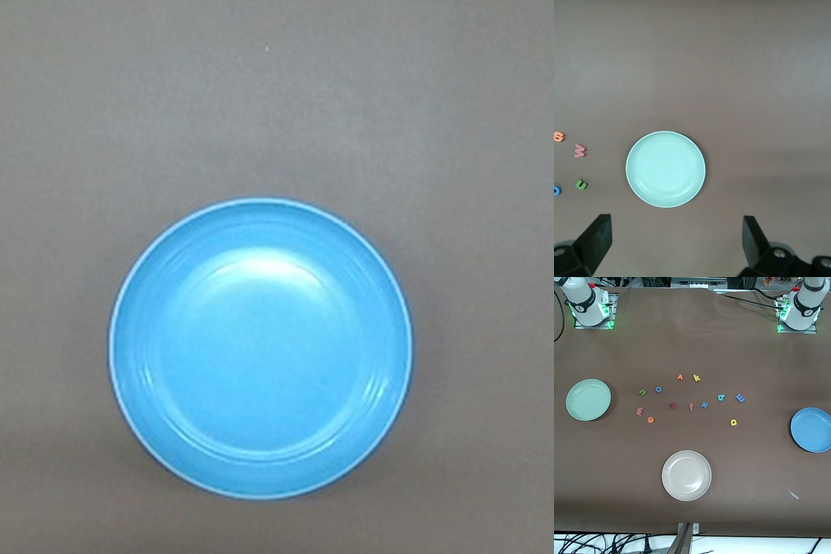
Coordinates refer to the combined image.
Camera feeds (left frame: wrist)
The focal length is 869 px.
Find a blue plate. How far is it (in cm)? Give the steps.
Location: (258, 349)
Edges: (108, 349), (411, 349)
Size in the image = 411 - 108 = 303 px
Real size ~ 19.9 cm
Depth = focal length * real size / size in the image = 869 * 19.9 / 303 = 57.1 cm
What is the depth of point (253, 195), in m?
0.574
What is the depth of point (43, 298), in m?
0.582
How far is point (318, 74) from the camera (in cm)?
56.3
